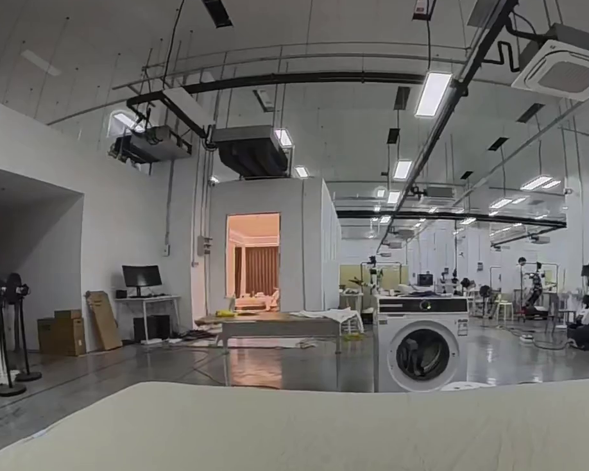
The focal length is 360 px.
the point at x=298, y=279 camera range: 7.30 metres
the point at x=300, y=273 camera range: 7.32 metres
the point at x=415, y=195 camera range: 8.55 metres
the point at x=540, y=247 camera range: 7.48 metres
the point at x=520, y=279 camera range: 7.28 metres
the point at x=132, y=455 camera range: 0.66 metres
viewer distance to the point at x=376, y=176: 9.53 metres
